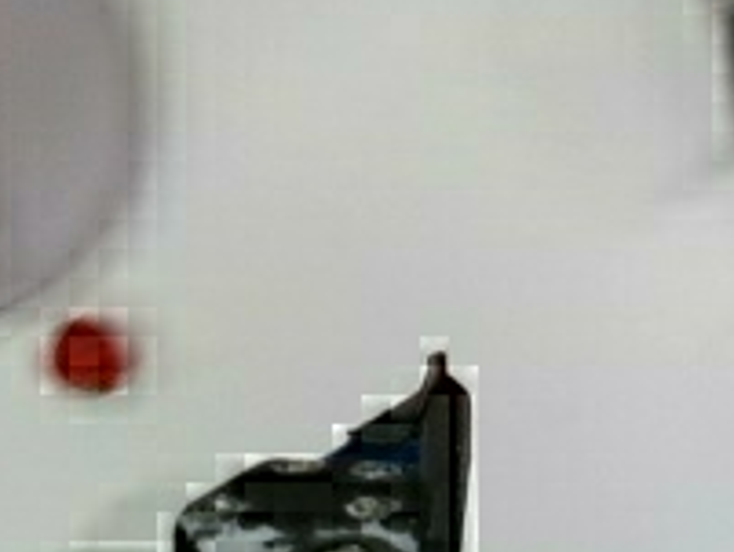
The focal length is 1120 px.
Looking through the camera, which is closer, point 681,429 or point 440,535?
point 440,535

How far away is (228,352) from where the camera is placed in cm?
56.2

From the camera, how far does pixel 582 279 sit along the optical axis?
542 mm

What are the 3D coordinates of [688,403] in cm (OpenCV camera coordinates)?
(15.5, 6.2, 53.6)

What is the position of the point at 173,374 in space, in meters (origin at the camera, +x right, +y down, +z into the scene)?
(-0.092, 0.047, 0.565)

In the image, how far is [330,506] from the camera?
0.391 feet

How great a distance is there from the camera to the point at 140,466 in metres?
0.566

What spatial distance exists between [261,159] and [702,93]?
22.0 cm

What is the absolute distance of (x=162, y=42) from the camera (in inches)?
22.20

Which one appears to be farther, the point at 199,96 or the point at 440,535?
the point at 199,96

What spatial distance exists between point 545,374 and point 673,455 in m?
0.073

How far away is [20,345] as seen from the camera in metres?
0.569

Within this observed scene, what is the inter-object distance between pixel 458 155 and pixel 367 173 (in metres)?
0.046

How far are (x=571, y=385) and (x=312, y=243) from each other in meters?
0.144

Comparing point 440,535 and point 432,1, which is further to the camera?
point 432,1

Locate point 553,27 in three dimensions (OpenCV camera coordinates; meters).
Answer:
(0.091, -0.123, 0.544)

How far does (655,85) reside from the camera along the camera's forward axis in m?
0.538

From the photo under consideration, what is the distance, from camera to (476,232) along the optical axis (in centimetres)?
54.8

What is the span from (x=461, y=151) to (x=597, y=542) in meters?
0.200

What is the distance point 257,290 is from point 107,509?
0.411 feet

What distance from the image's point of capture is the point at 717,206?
0.534 metres
